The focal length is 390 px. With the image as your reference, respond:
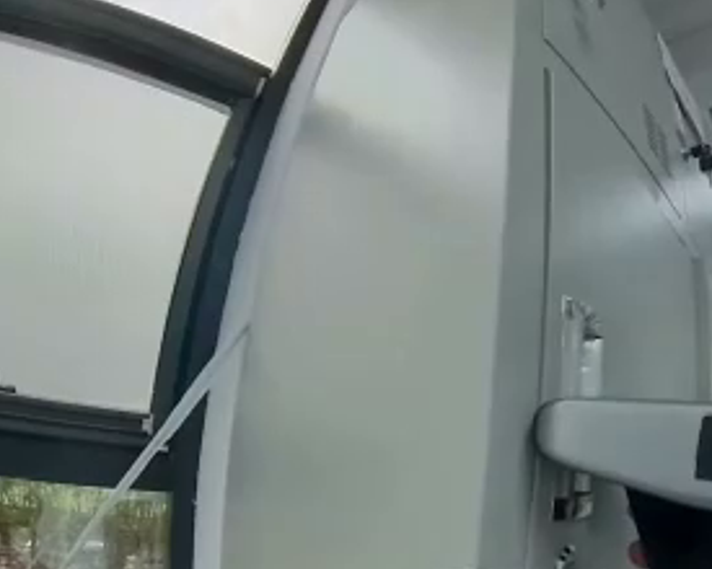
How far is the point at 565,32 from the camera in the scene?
24.9 centimetres

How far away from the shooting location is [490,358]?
0.137 meters

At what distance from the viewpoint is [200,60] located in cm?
89.7

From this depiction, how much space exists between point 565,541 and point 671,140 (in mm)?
476

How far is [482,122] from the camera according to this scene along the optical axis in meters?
0.190

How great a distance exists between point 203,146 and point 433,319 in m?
0.931

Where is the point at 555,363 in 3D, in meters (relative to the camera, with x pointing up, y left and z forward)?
(-0.032, -0.087, 0.154)

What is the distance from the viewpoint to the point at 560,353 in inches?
6.23

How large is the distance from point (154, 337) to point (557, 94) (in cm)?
81.9

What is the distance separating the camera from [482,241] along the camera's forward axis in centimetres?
16.1

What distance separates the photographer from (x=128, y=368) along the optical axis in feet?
2.504

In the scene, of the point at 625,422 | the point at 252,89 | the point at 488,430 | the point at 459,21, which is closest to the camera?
the point at 625,422

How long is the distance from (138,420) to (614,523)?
780 millimetres

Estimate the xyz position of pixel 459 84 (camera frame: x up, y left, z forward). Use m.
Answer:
(0.118, -0.054, 0.220)

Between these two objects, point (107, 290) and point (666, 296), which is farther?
point (107, 290)

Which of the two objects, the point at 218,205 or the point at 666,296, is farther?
the point at 218,205

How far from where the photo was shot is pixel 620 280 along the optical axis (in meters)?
0.208

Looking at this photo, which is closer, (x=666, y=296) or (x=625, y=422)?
(x=625, y=422)

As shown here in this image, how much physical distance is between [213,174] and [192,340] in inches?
14.87

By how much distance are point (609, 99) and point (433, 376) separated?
27.6 centimetres

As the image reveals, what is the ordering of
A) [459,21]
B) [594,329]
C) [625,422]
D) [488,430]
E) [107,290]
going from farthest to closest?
[107,290] → [459,21] → [594,329] → [488,430] → [625,422]

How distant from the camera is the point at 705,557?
82 mm

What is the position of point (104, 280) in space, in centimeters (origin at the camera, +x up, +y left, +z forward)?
(2.7, 51.5, 79.0)
